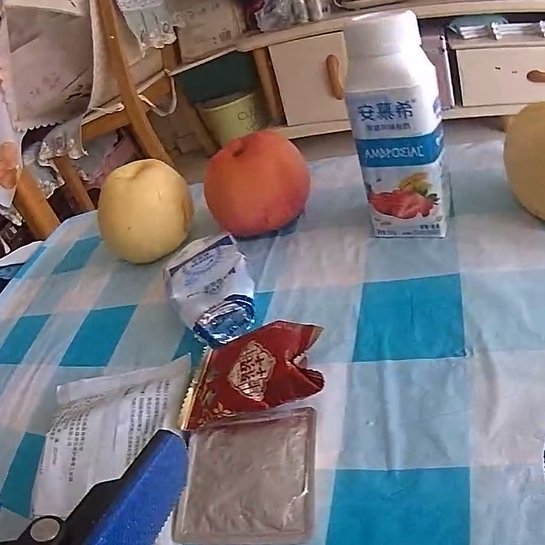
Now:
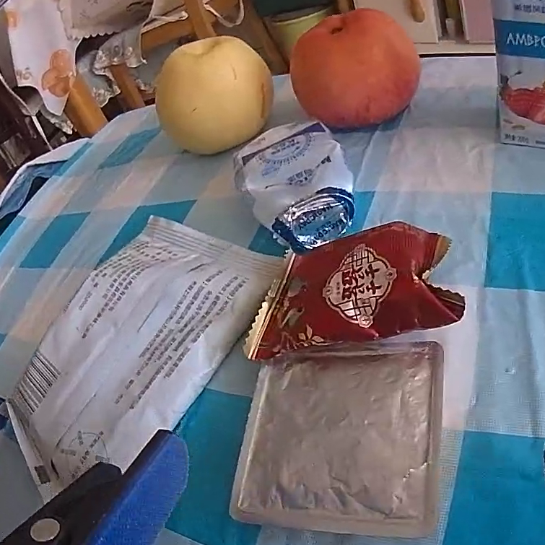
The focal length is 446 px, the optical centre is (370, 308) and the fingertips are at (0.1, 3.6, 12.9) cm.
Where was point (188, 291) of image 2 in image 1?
[135, 385]
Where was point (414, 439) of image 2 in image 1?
[296, 477]
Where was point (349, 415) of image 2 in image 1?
[252, 464]
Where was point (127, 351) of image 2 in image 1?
[93, 436]
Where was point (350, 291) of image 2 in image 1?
[246, 375]
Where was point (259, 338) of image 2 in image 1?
[188, 415]
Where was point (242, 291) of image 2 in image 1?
[175, 381]
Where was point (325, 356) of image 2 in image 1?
[233, 424]
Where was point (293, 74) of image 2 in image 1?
[206, 190]
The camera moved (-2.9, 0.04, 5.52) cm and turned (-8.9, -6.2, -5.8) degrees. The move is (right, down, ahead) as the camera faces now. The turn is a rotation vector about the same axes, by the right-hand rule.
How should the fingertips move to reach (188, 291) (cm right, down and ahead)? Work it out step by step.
Match in image 1: (135, 385)
Lens distortion: too large to triangulate
Estimated depth ≈ 17.2 cm
Right of the camera ≈ -7.4 cm
Down from the camera ≈ -0.7 cm
From the fingertips = (right, down, depth) − fingertips = (-7.4, -0.7, 17.2) − (0.1, 3.6, 12.9) = (-7.5, -4.3, 4.3) cm
Would closing now pinch that exact spot? no
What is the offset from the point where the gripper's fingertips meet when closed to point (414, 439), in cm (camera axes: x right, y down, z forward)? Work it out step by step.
Match in image 1: (296, 477)
Lens distortion: too large to triangulate
Estimated depth ≈ 12.5 cm
Right of the camera = (x − centre x) × depth ÷ focal length = (414 − 370) × 12.5 ÷ 446 = 1.2 cm
Down from the camera = (y − centre y) × depth ÷ focal length = (439 − 308) × 12.5 ÷ 446 = 3.7 cm
From the fingertips = (right, down, depth) − fingertips = (1.2, 3.7, 12.5) − (0.1, 3.6, 12.9) = (1.1, 0.1, -0.4) cm
Would closing now pinch that exact spot? yes
